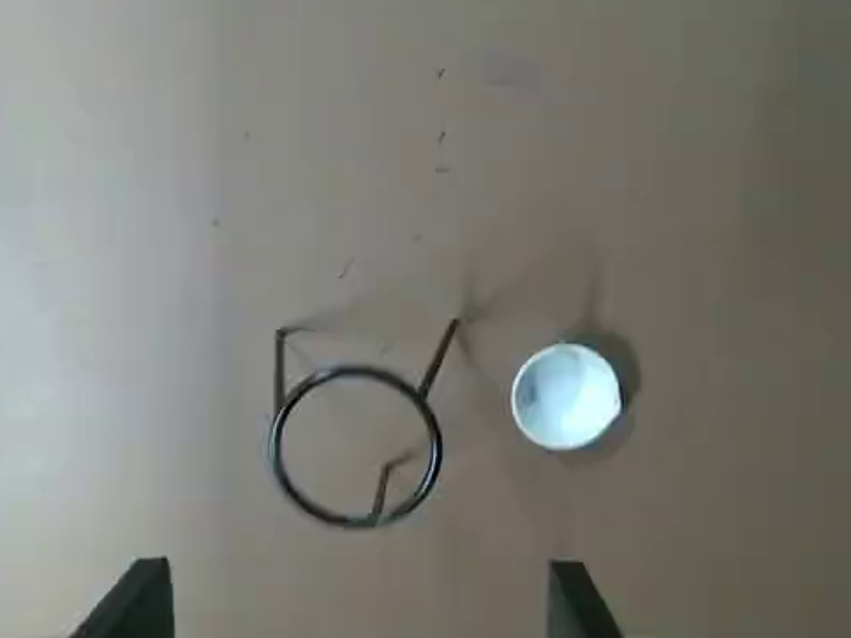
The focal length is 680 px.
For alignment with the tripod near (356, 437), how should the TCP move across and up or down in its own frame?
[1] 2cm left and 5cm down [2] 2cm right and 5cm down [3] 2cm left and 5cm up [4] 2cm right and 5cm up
1
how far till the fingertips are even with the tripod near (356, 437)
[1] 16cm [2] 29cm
2
